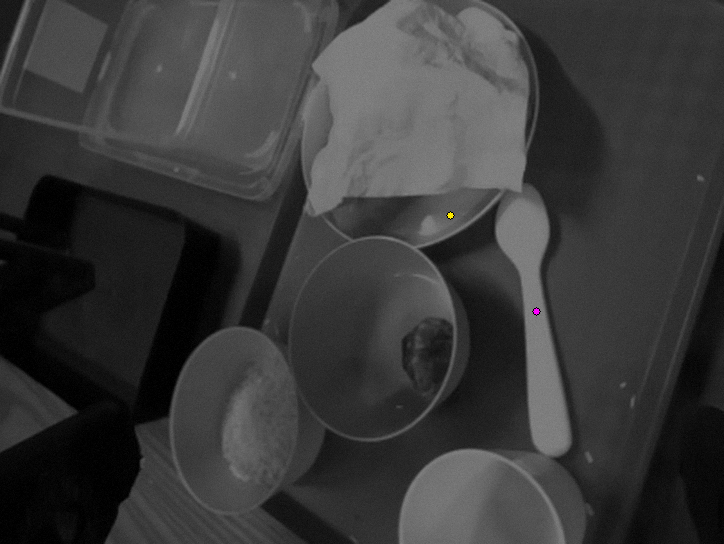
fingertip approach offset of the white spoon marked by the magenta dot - 21.4 cm
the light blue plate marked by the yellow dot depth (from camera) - 38.1 cm
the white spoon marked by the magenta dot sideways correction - 7.5 cm to the right
